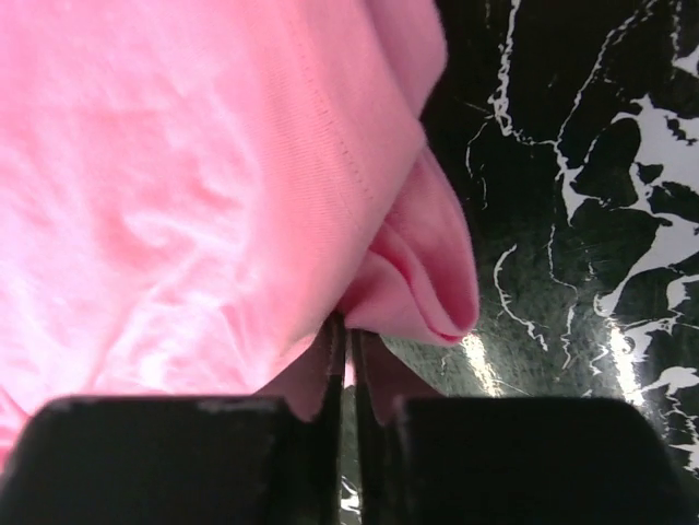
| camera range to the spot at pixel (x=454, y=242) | 111 mm. |
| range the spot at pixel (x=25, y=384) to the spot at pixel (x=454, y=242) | 231 mm. |
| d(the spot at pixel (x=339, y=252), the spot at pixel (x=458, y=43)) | 56 mm. |
